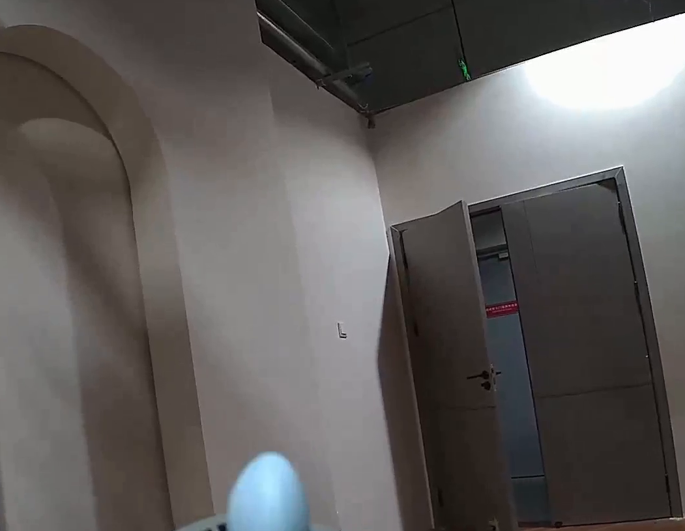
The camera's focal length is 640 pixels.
The point at x=122, y=310 lies at roughly 2.1 m from the camera.
From the point at x=378, y=152 to the point at x=126, y=509 it is 3.6 m.
Between the point at x=635, y=118 and the point at x=378, y=152, the nearer to the camera turns out to be the point at x=635, y=118.
The camera is separated from the point at x=27, y=270 by 1.8 m.
Checking the point at x=126, y=509 against the point at x=561, y=46, the one with less depth is the point at x=126, y=509.
In camera coordinates, the point at x=412, y=260 has a depth of 4.6 m.
